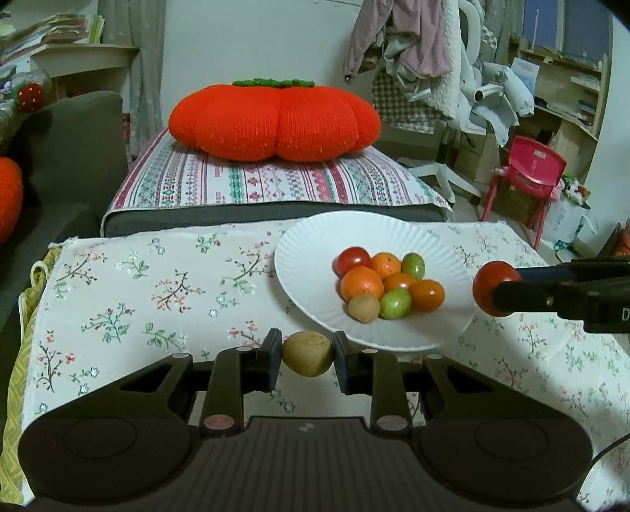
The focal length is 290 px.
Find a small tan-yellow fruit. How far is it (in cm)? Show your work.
Pixel: (307, 353)
Edge pixels: (307, 330), (307, 377)
Apparent span = 377 − 330 = 47 px
Real span ≈ 2.4 cm
Distance from the camera = focal length × real span / apparent span = 290 × 2.4 / 47 = 14.8 cm
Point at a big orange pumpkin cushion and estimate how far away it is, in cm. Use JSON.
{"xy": [275, 117], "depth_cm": 35.5}
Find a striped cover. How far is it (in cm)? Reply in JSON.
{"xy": [256, 184], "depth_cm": 38.6}
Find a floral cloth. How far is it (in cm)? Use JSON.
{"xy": [138, 284], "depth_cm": 26.8}
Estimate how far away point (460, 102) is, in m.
0.943
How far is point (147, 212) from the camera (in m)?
0.329
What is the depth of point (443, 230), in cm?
45.1
